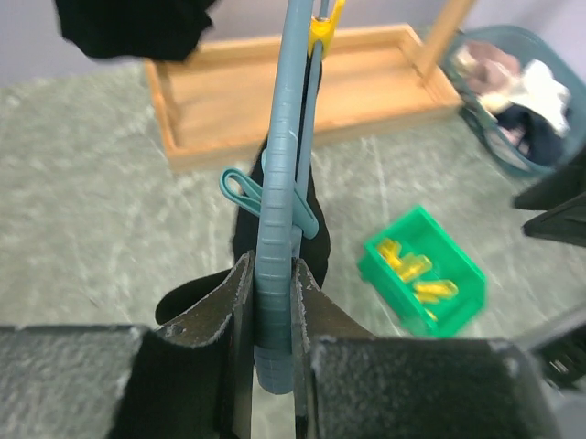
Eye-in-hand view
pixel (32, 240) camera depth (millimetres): 508
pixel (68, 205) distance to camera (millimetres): 539
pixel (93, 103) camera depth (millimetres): 626
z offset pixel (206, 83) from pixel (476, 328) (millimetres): 123
